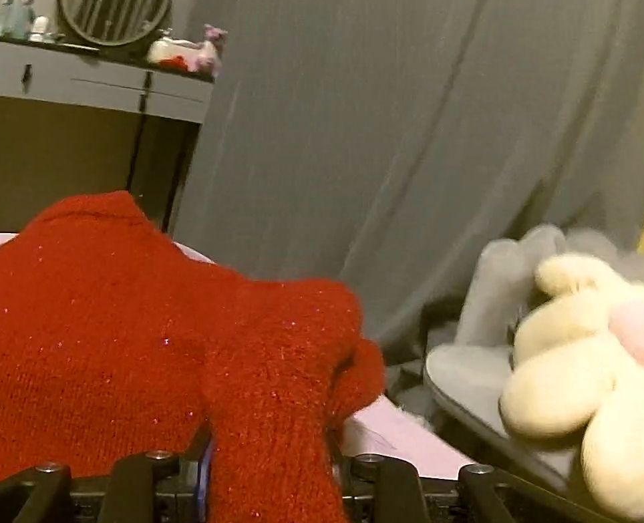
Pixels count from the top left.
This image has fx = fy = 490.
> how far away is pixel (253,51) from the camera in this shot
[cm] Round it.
Roughly 147 cm from the viewpoint.
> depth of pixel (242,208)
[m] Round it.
Looks like 1.48 m.
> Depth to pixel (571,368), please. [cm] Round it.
Close to 60 cm.
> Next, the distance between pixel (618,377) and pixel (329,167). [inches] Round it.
35 in or so.
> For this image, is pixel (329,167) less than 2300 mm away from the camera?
Yes
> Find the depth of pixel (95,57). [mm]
That's 1263 mm.
